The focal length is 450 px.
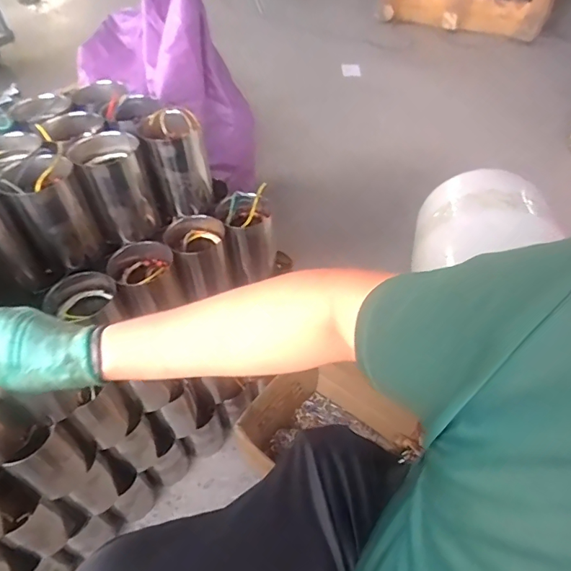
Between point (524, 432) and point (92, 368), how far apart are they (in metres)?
0.35

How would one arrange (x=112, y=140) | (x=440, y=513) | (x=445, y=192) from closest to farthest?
1. (x=440, y=513)
2. (x=112, y=140)
3. (x=445, y=192)

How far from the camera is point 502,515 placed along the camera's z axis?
20.2 cm

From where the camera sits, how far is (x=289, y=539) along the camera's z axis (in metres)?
0.42

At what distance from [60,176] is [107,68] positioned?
2.249ft

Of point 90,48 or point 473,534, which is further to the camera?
point 90,48

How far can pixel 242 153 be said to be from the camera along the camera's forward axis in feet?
3.92

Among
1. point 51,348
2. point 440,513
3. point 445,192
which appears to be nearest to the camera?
point 440,513

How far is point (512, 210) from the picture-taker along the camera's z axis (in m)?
0.95

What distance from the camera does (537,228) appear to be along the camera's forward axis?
977mm

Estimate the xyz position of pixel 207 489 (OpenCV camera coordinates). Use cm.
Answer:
(-16.3, 42.6, 91.8)

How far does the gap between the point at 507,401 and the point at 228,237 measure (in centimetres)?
55.5

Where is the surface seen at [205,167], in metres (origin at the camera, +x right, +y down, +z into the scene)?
(-0.125, -0.185, 0.713)

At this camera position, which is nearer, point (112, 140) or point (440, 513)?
point (440, 513)

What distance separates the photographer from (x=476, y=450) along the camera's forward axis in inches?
8.57

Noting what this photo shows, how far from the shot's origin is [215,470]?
3.101 feet

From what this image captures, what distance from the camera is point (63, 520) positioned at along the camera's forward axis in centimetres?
74.2

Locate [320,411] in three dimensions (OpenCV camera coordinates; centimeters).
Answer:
(8.0, 28.9, 100.7)

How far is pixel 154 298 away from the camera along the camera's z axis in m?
0.67

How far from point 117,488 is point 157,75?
82.9cm

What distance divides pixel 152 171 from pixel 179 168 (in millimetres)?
40

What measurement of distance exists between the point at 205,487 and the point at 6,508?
376 mm
